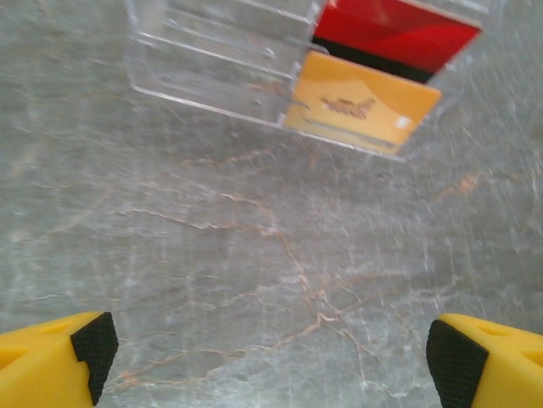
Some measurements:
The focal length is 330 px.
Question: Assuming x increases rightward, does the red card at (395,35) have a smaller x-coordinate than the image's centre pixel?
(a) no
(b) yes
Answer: a

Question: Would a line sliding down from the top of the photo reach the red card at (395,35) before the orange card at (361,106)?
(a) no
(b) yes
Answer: b

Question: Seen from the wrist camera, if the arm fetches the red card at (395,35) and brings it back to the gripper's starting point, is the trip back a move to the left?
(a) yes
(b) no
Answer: a

